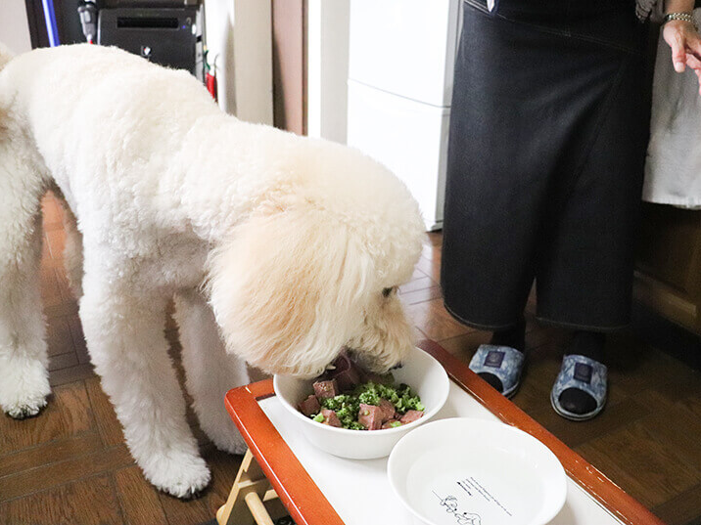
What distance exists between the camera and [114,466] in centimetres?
131

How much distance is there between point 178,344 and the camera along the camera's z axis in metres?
1.76

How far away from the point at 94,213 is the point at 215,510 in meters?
0.60

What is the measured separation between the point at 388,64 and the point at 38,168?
1.42 m

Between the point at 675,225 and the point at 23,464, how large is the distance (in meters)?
1.56

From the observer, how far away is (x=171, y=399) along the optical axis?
4.06 feet

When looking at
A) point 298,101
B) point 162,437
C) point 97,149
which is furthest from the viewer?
point 298,101

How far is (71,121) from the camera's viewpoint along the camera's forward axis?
1.11 m

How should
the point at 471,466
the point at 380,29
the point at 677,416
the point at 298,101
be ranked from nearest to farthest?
the point at 471,466, the point at 677,416, the point at 380,29, the point at 298,101

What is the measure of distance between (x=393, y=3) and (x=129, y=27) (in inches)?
58.8

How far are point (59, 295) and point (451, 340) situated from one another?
121cm

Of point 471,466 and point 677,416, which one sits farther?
point 677,416

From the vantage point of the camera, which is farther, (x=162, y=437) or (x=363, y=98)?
(x=363, y=98)

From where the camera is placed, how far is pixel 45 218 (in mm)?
2528

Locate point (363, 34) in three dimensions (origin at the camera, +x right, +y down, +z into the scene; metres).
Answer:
(0.05, -0.91, 2.51)

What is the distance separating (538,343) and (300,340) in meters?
1.14

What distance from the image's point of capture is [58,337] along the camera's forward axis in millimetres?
1762

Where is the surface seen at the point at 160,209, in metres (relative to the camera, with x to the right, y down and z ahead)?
(-0.29, -0.08, 0.95)

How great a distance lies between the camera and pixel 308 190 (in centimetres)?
80

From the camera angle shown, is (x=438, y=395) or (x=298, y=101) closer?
(x=438, y=395)

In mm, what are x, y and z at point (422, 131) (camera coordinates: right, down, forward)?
(267, -486, 2341)

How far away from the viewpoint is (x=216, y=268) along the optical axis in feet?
2.73

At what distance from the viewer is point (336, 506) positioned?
78 centimetres
